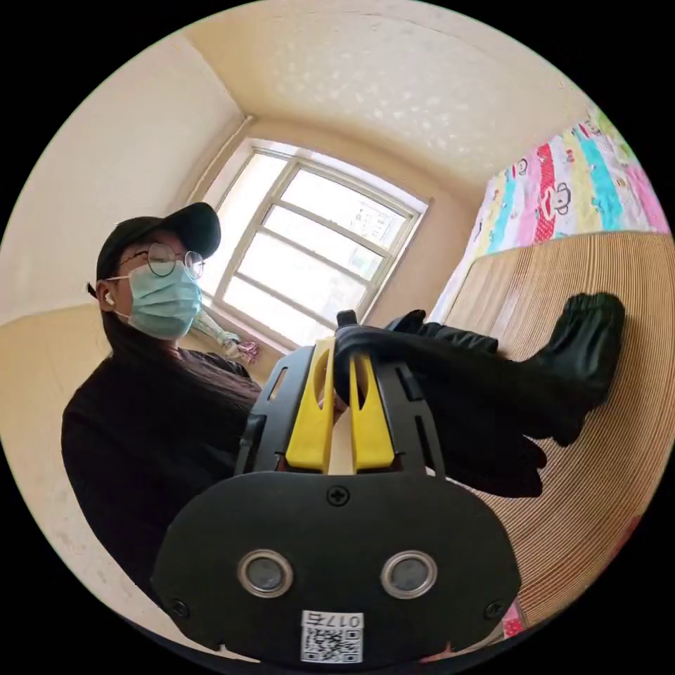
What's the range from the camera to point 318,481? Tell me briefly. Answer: The depth is 48 mm.
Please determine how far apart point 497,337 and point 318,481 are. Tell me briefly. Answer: About 747 mm apart.
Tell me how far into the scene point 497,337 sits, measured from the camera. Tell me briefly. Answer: Looks like 552 mm.
